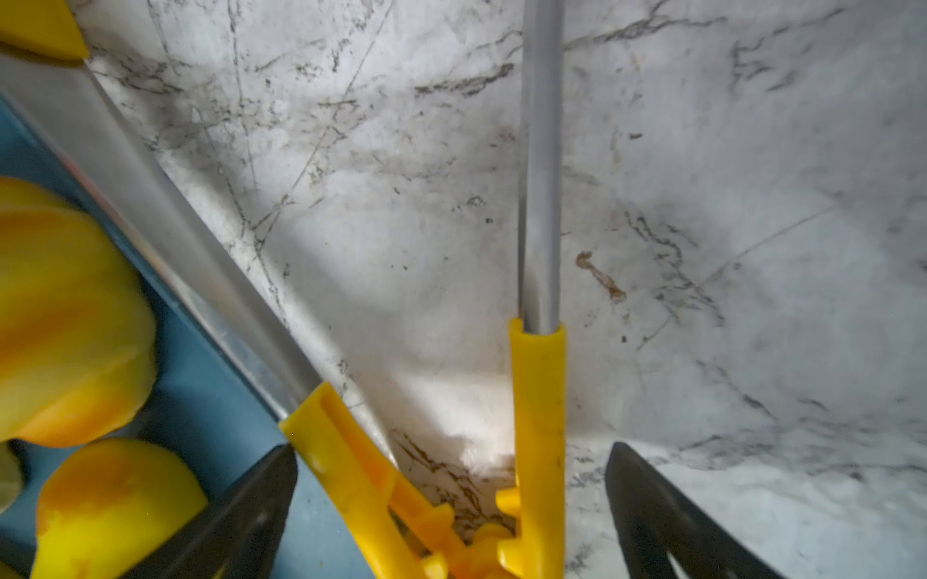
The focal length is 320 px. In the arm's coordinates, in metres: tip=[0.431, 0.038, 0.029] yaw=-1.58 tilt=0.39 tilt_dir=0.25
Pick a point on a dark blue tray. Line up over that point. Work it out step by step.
Dark blue tray: at (207, 420)
Where the gripper would land: (458, 437)
Error right in the picture ≈ -0.095 m
Error up in the picture ≈ -0.001 m
Picture right, in the arm's axes = (cos(yaw), sin(yaw)) = (cos(-1.58), sin(-1.58)) = (-0.009, -1.000)
Picture up, in the arm's axes = (-sin(yaw), cos(yaw)) = (1.000, -0.009)
Move = error right × picture right + error up × picture up = -0.095 × (-0.009, -1.000) + (-0.001) × (1.000, -0.009) = (0.000, 0.095) m
Target = tip + move = (0.431, 0.038) + (0.000, 0.095) = (0.431, 0.133) m
Distance to move = √(0.000² + 0.095²) = 0.095 m
Lined up to begin with (within 0.02 m)? 0.095 ≥ 0.02, so no
